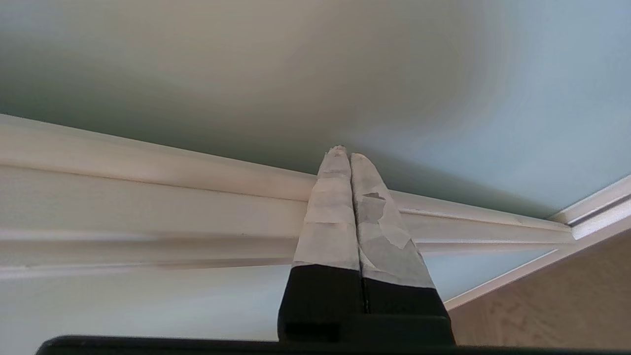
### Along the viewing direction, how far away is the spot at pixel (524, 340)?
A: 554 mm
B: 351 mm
A: 554 mm

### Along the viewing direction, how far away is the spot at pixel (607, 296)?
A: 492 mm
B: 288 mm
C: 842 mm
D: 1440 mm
A: 492 mm

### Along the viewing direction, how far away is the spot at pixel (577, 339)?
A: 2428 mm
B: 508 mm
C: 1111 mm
B: 508 mm

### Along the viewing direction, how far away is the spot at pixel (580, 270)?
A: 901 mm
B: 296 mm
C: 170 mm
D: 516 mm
D: 516 mm

